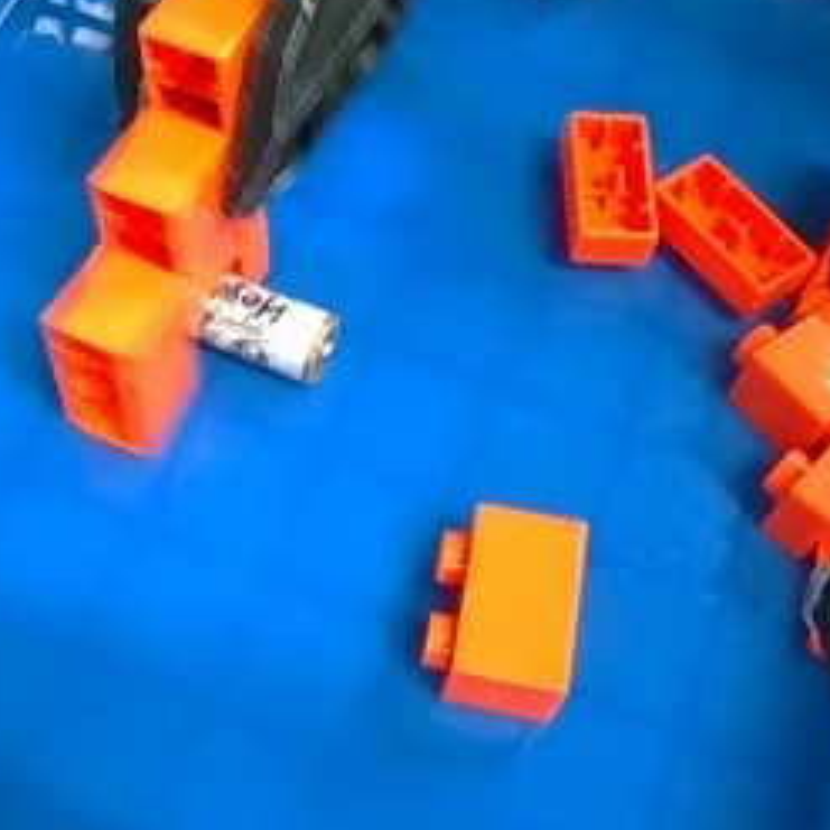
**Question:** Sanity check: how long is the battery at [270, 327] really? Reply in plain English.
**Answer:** The physical length of the battery at [270, 327] comes to roughly 2.4 centimeters.

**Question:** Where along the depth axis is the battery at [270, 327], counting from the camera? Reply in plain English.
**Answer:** Judging by eye, the battery at [270, 327] is 23.1 centimeters from the camera.

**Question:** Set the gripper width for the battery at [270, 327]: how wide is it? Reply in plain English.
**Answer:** The battery at [270, 327] is approximately 1.4 centimeters in width.

